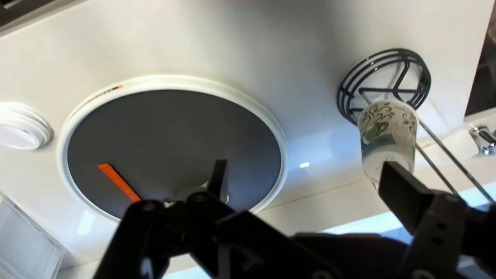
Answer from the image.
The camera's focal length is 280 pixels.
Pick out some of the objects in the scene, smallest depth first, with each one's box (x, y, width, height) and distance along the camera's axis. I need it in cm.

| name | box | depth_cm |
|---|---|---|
| patterned paper cup | [358, 100, 60, 87] | 38.0 |
| white plastic lid | [0, 102, 52, 48] | 46.7 |
| black wire rack | [336, 48, 158, 155] | 51.5 |
| orange strip | [98, 164, 43, 38] | 55.6 |
| clear plastic container | [0, 192, 65, 87] | 65.5 |

